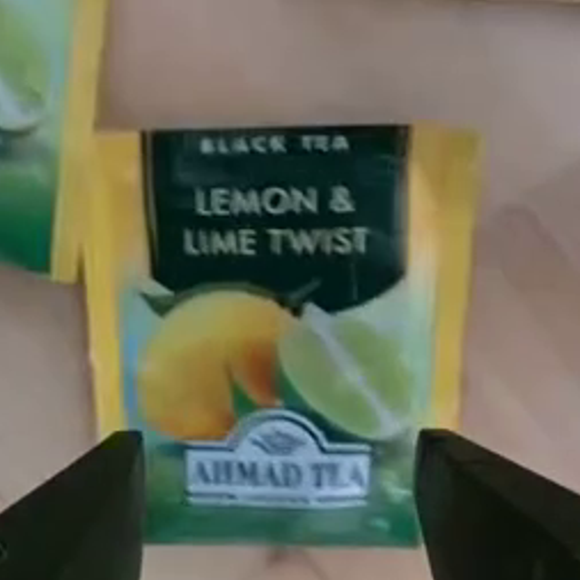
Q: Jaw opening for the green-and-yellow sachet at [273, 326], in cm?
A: Probably around 6.4 cm.
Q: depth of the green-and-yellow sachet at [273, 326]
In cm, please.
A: The camera is 12.7 cm from the green-and-yellow sachet at [273, 326].
